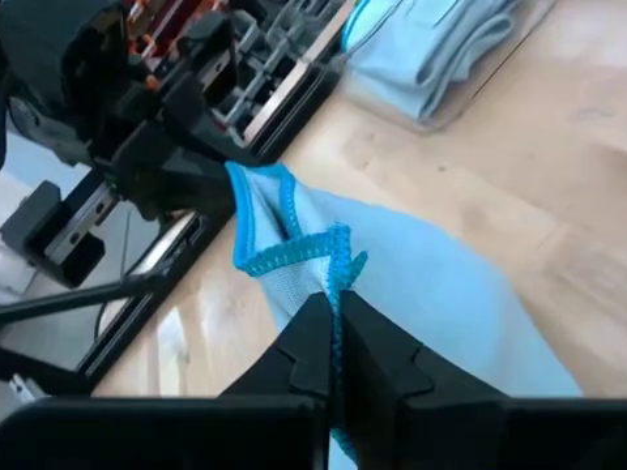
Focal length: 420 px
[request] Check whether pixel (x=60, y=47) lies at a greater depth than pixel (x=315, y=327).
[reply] yep
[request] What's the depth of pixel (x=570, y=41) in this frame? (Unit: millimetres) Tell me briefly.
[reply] Estimated at 302 mm.
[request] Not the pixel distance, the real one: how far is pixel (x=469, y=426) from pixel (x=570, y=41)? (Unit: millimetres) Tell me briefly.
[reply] roughly 344 mm
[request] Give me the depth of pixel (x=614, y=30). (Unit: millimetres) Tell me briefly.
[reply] I'd say 280 mm.
